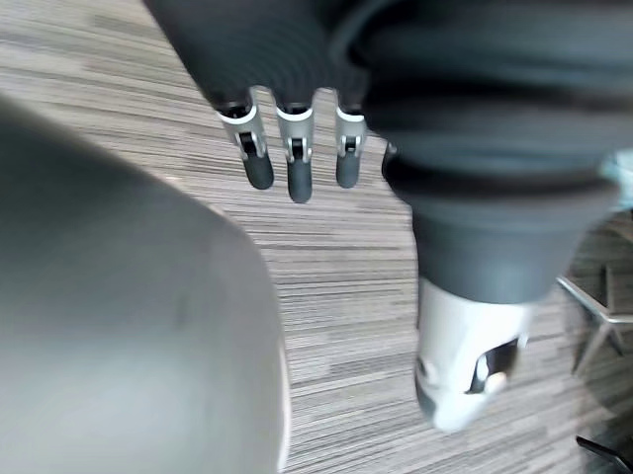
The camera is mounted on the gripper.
The z-distance from the camera to the surface at column 325, row 217 is 0.666 m.
Seen from the camera, the surface at column 60, row 148 lies at a depth of 0.135 m.
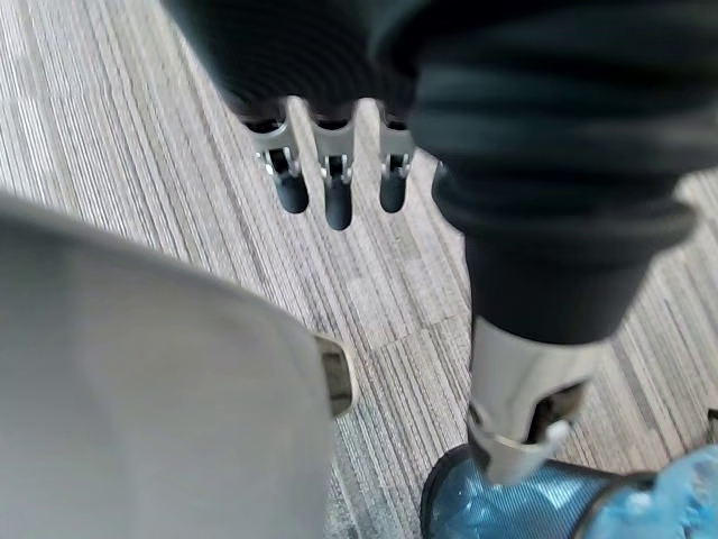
The z-distance from the camera to the surface at column 101, row 210 is 0.407 m.
Seen from the camera, the surface at column 384, row 382 lies at a depth of 0.467 m.
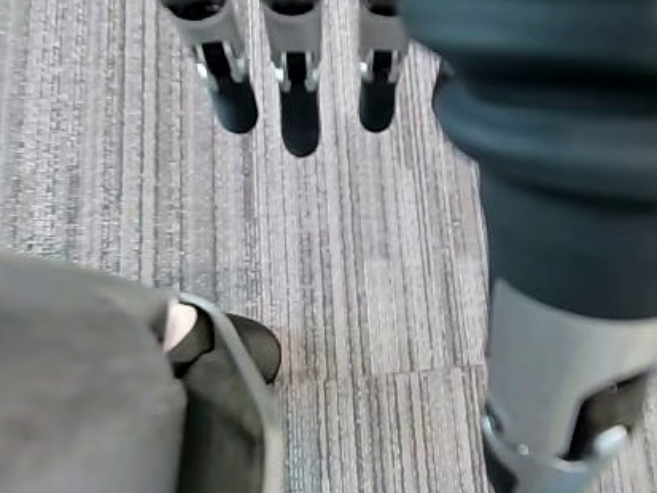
The z-distance from the camera to the surface at column 295, row 113 is 0.169 m.
Seen from the camera, the surface at column 425, row 86 lies at a depth of 0.509 m.
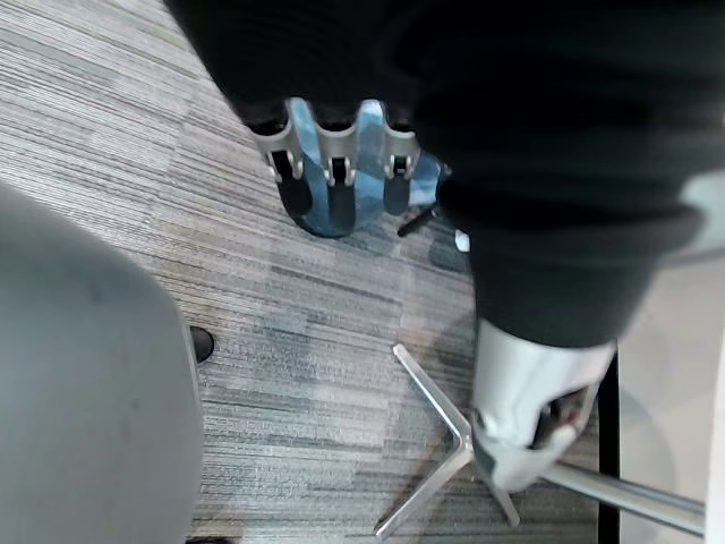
The z-distance from the camera to the surface at column 145, row 135 is 0.535 m.
Seen from the camera, the surface at column 179, row 43 lies at a depth of 0.582 m.
